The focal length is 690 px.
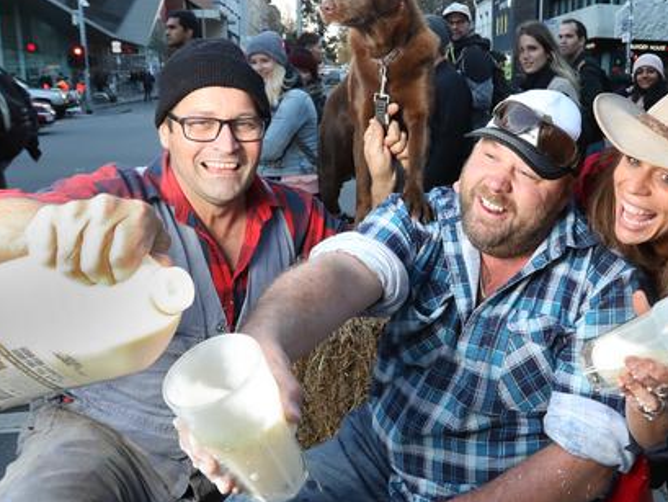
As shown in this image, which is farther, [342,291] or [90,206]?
[342,291]

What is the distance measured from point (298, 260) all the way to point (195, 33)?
364 cm

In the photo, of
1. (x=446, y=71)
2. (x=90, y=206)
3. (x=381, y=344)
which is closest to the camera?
(x=90, y=206)

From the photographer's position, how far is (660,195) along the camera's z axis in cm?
183

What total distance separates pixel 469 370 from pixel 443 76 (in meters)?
1.77

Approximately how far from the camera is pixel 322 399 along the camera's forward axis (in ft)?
9.85

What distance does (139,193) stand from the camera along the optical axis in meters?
1.95

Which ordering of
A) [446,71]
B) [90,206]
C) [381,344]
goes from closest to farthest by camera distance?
1. [90,206]
2. [381,344]
3. [446,71]

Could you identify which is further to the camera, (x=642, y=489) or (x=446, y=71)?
(x=446, y=71)

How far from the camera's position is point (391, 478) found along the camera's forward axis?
2.04 metres

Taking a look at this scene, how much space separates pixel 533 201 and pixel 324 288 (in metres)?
0.67

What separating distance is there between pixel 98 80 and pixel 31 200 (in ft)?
152

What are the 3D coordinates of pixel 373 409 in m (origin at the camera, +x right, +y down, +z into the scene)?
(0.12, 0.49, 2.13)

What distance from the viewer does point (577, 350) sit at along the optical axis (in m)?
1.77

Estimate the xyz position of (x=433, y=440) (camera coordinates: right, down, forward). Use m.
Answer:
(0.28, 0.52, 1.91)

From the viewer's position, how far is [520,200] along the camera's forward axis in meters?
1.90

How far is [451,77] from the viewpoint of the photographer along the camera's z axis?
10.6ft

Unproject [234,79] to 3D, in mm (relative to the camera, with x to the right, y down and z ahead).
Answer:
(-269, -468, 1878)

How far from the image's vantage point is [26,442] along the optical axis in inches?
78.4

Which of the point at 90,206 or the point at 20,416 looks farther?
the point at 20,416

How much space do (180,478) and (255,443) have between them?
3.62 feet

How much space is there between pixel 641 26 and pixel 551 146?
45217mm

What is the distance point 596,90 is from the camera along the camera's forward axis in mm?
5126
